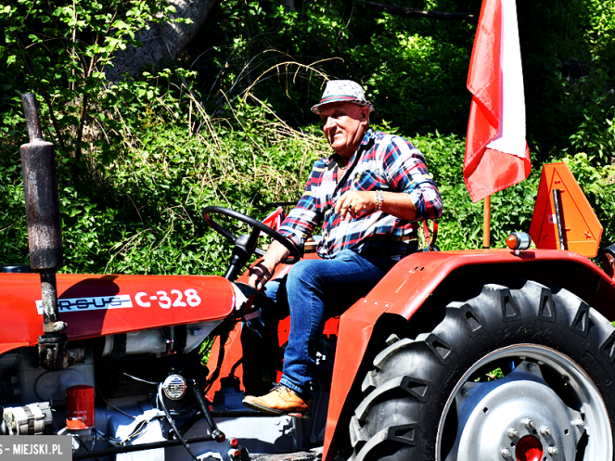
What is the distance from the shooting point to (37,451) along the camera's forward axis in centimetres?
430

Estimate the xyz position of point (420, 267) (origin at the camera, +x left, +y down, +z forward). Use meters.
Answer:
(-0.44, 0.14, 5.28)

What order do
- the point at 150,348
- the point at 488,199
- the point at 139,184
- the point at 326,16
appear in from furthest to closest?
the point at 326,16, the point at 139,184, the point at 488,199, the point at 150,348

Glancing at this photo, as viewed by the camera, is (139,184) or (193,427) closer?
(193,427)

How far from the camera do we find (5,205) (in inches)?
418

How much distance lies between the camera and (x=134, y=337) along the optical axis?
500 centimetres

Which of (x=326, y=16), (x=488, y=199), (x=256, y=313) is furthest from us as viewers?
(x=326, y=16)

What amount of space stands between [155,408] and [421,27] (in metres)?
16.2

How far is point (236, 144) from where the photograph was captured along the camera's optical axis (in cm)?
1365

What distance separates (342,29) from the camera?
16.7 m

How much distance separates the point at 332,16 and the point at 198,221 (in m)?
5.84

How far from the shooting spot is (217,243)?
11.4 meters

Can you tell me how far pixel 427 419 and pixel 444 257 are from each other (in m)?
0.72

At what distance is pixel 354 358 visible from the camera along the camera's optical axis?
16.5 ft

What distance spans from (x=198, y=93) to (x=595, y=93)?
623cm

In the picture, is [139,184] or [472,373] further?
[139,184]

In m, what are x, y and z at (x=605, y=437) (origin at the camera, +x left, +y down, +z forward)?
(-1.22, 0.85, 5.55)

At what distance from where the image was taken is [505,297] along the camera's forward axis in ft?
17.3

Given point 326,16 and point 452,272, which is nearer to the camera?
point 452,272

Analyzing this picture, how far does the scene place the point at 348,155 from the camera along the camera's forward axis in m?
6.42

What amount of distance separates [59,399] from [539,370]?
199cm

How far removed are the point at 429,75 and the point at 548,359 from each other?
1347 cm

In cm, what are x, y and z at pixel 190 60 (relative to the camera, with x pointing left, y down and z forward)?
(146, -211, 1683)
